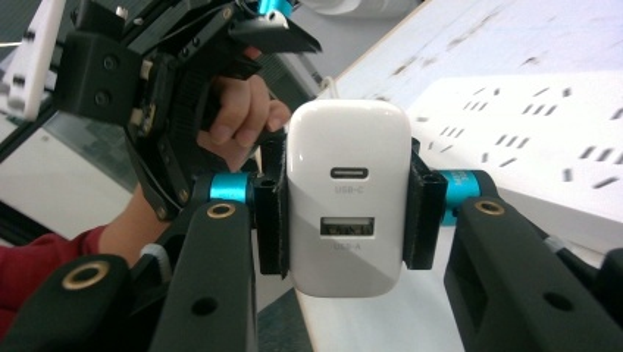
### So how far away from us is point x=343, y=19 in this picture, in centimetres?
178.8 centimetres or so.

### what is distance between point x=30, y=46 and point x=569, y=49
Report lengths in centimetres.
approx 34.1 centimetres

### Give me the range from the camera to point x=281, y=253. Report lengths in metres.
About 0.093 metres from the camera.

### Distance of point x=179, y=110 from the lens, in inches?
Estimated at 7.1 inches.

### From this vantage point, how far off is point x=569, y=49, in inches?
Roughly 9.4 inches.

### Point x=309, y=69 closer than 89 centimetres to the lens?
Nope.

